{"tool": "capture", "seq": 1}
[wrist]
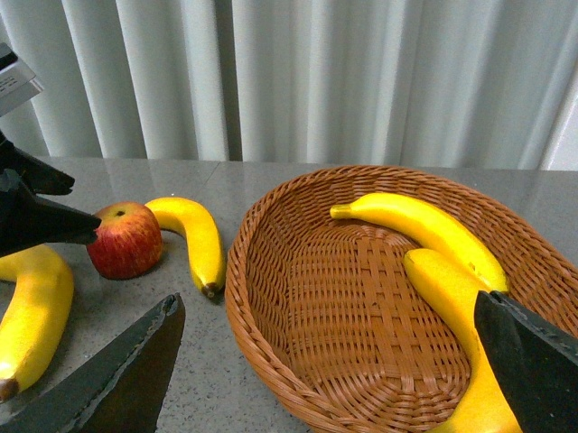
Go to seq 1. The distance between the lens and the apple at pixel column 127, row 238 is 13.0 inches.
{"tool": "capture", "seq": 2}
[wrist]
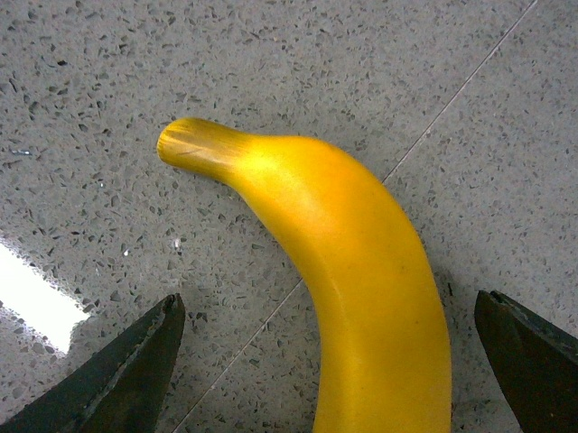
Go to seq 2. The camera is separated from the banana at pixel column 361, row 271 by 3.9 inches.
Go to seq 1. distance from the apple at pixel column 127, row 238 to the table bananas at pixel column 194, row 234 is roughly 2.4 inches
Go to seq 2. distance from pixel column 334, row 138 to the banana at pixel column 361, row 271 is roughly 2.4 inches
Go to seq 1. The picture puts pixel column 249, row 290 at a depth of 9.9 inches.
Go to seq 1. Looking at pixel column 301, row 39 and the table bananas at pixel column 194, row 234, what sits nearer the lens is the table bananas at pixel column 194, row 234.
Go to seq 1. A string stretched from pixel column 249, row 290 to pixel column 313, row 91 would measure 16.6 inches.
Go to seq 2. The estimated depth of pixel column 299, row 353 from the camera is 4.9 inches.
